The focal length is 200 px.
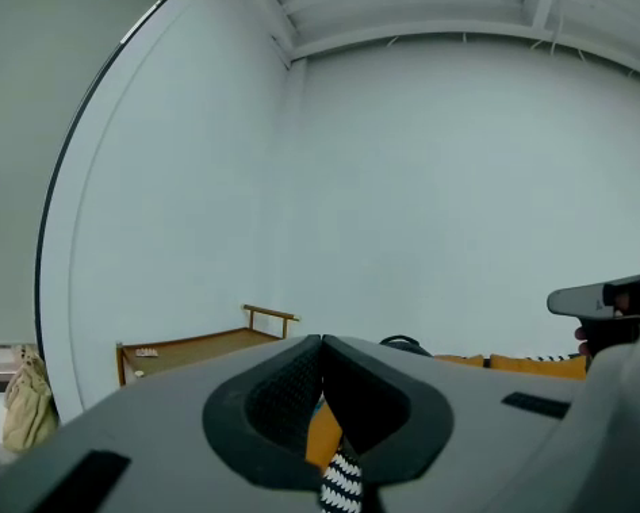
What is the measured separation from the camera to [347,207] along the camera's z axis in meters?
1.120

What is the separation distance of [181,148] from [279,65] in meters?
1.164

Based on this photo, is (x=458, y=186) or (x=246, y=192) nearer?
(x=458, y=186)

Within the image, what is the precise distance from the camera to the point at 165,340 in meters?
0.719

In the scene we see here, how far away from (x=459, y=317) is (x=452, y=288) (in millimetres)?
143

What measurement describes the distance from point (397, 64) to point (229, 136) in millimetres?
1287

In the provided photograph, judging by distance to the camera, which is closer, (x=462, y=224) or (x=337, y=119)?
(x=462, y=224)

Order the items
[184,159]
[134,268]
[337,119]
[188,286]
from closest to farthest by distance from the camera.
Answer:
[134,268] < [184,159] < [188,286] < [337,119]

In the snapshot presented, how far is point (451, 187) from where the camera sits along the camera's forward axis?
929 mm

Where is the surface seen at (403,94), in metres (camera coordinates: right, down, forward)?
(0.552, -1.039, 1.028)

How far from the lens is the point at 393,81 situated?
1.055 metres

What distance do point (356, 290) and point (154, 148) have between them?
112.3 cm

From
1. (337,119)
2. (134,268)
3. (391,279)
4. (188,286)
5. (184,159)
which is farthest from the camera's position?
(337,119)

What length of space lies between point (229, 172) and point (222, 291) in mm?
620

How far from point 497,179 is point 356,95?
104.1cm

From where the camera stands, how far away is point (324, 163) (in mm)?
1190

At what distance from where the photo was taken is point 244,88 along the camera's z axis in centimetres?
92.9

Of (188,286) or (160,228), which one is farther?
(188,286)

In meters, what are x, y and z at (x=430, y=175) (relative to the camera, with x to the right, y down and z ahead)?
(0.601, -0.427, 0.967)

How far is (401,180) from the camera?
40.31 inches

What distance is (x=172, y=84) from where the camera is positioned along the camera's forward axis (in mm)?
570

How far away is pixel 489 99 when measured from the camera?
82.1 centimetres

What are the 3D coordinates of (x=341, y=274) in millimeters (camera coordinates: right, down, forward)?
(117, 96, 1107)
